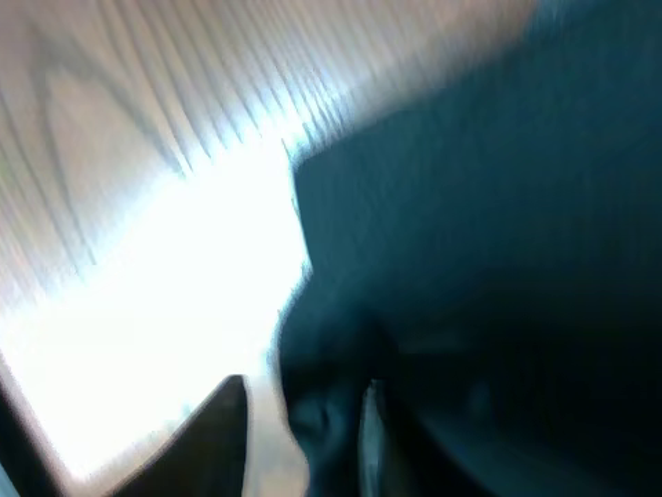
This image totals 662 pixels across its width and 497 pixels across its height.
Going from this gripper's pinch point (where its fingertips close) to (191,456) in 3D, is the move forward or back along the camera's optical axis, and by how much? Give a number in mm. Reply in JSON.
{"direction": "back", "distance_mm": 30}

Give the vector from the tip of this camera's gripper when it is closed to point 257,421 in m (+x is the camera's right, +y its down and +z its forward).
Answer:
(-0.028, 0.044, 0.106)

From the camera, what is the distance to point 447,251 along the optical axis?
148 millimetres

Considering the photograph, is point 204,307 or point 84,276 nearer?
point 204,307

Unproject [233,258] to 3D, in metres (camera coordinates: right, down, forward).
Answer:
(-0.041, 0.004, 0.185)

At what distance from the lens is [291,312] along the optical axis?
0.18m

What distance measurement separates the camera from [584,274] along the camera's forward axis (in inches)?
5.31

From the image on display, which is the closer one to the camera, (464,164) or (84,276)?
(464,164)

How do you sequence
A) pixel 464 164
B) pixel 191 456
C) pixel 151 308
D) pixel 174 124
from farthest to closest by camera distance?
pixel 151 308 > pixel 174 124 > pixel 464 164 > pixel 191 456

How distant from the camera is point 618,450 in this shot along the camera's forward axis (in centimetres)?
14.1

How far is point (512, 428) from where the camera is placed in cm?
15.1

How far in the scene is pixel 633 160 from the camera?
0.12m

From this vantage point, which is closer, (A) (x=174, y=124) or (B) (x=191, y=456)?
(B) (x=191, y=456)

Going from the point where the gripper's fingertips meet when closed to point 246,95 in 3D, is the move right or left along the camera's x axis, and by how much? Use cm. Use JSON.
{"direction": "left", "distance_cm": 2.7}

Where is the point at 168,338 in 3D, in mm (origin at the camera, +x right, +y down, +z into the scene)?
(-76, 43, 207)

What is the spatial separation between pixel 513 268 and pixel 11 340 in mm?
269

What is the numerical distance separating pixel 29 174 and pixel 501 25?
0.716 ft

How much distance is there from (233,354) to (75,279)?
95 mm

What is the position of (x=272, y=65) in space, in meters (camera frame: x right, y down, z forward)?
(-0.021, -0.066, 0.161)

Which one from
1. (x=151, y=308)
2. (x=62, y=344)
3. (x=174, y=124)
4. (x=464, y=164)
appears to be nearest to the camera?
(x=464, y=164)

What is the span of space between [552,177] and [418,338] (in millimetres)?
67

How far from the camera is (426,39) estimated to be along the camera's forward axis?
143 millimetres

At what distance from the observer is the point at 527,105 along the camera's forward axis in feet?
0.43

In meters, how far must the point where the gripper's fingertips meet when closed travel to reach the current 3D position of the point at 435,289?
0.07

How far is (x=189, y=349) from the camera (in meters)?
0.20

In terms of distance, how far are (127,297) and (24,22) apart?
134mm
